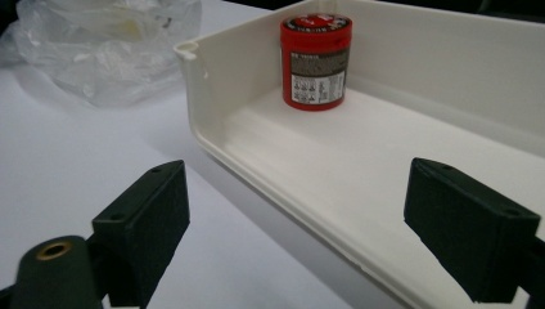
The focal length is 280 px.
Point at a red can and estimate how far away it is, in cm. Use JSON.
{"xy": [315, 34], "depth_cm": 23.2}
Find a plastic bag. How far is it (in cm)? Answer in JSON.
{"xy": [97, 41], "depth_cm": 32.5}
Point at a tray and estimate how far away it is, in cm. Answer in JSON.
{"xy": [444, 104], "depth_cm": 26.5}
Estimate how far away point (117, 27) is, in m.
0.32
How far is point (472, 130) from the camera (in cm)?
24.5
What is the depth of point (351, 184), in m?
0.21
